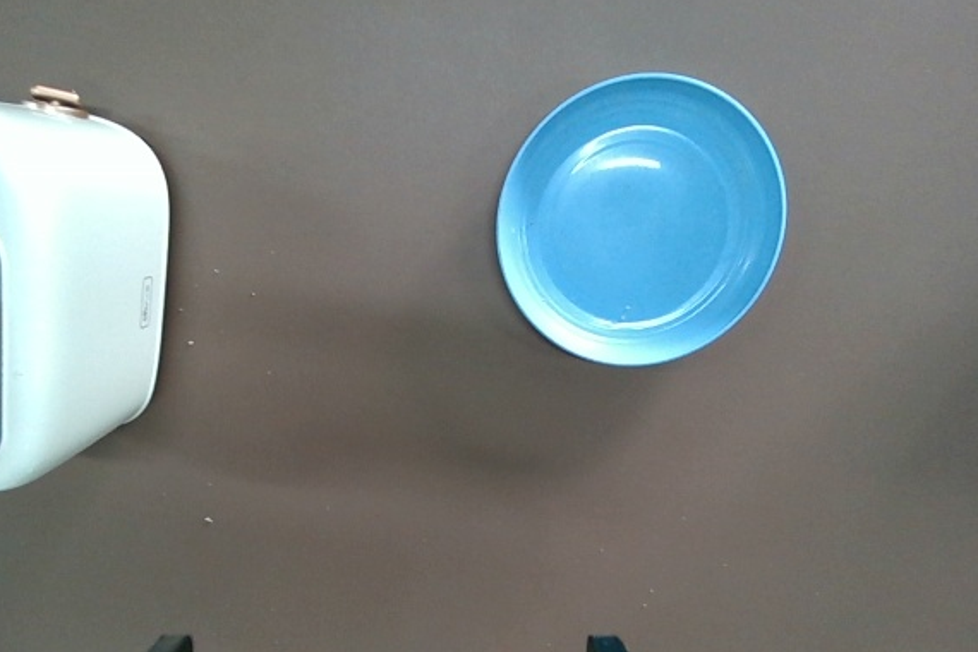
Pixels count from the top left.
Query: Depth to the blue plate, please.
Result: 47.4 centimeters.
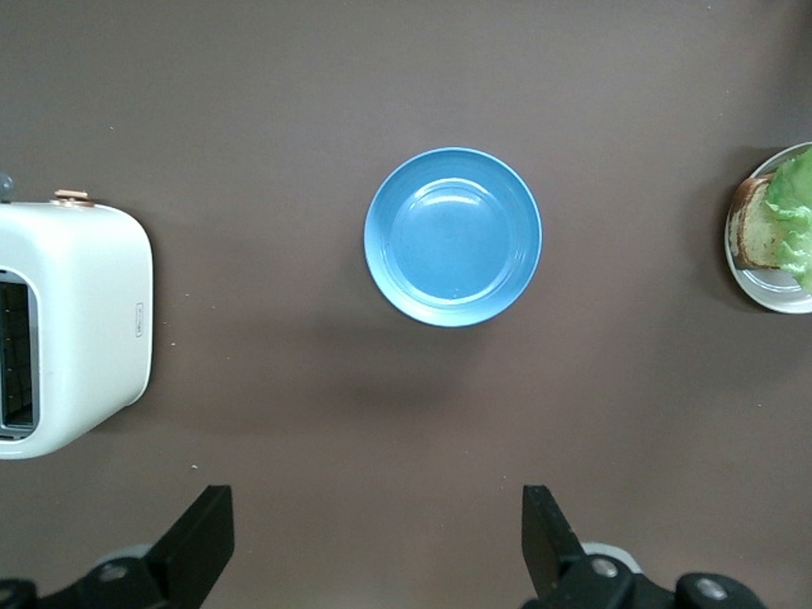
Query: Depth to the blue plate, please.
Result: 56.5 centimeters.
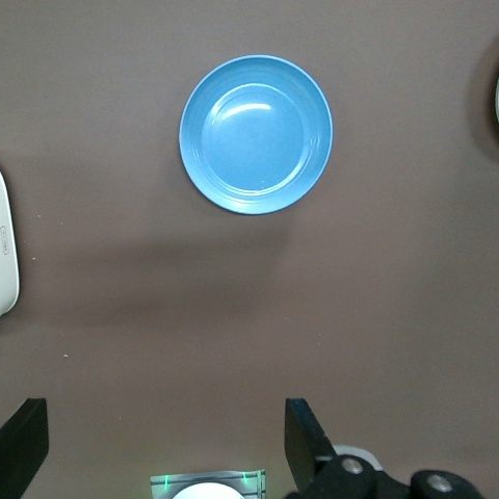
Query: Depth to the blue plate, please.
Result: 53.7 centimeters.
